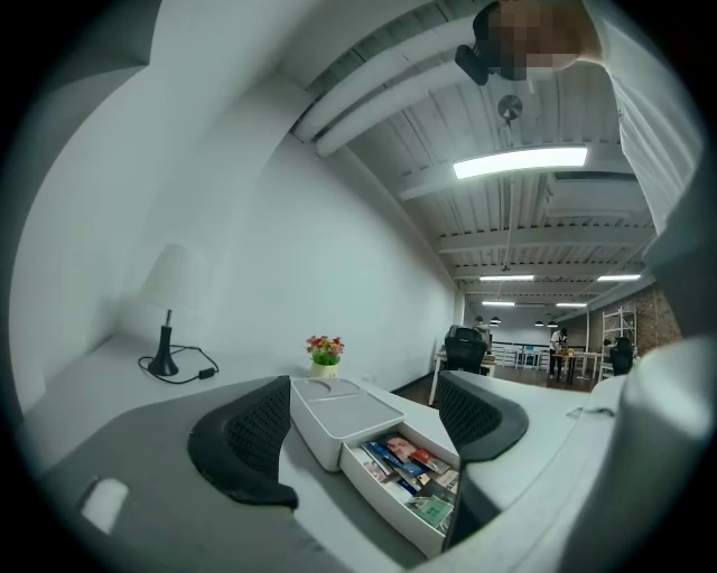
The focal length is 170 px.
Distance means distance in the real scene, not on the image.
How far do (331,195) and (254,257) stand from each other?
0.85 metres

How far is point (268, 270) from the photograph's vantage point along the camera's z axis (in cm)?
101.2

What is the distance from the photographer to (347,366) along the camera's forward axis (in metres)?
1.52

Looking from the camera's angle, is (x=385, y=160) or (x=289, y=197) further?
(x=385, y=160)

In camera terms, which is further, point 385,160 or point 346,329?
point 385,160

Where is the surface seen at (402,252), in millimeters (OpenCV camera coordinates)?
(560, -472, 2248)

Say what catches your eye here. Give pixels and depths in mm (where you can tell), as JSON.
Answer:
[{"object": "packets", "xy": [409, 463]}, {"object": "box", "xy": [329, 404], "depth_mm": 336}]

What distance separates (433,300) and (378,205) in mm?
2139

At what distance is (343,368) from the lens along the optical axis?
147.2cm

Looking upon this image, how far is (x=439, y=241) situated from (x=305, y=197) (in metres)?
2.77

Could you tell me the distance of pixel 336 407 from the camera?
328 mm

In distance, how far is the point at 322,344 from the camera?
0.68m

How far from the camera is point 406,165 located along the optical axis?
178.7cm

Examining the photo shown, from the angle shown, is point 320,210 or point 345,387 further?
point 320,210

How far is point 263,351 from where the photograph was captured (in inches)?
38.25

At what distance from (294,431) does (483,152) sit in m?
2.53

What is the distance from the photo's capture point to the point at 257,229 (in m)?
0.95

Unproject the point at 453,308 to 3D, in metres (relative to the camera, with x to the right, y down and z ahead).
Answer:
(2.591, 0.614, 4.435)
